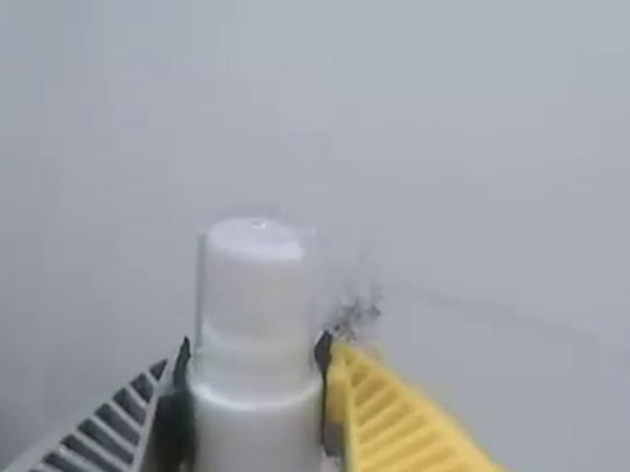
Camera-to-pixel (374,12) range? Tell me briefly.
The estimated depth of pixel (374,12) from the camera is 0.88 metres.
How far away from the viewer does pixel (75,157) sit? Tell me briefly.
In camera coordinates, pixel (75,157) has a depth of 1.32 metres.
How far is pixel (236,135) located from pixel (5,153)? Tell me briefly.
In the real scene, pixel (236,135) and pixel (5,153) are separated by 0.61 metres, point to point.
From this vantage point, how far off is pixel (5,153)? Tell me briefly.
In this image, the depth of pixel (5,153) is roughly 1.42 metres.
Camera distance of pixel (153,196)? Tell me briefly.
In camera coordinates, pixel (153,196) has a depth of 1.19 metres.
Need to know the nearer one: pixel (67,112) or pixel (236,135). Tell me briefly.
Measured from the camera, the closer of pixel (67,112) and pixel (236,135) is pixel (236,135).
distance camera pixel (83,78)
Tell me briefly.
Pixel (83,78) appears at a camera distance of 1.31 metres.
